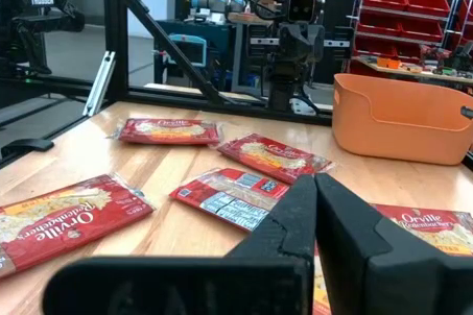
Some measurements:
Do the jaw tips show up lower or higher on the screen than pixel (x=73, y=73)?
lower
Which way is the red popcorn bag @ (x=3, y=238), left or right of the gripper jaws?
left
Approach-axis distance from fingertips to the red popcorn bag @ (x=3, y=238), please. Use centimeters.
approximately 14.5 centimetres
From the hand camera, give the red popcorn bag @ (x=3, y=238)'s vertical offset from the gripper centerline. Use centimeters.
13.8 centimetres down
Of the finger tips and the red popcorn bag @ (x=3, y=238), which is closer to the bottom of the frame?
the red popcorn bag @ (x=3, y=238)
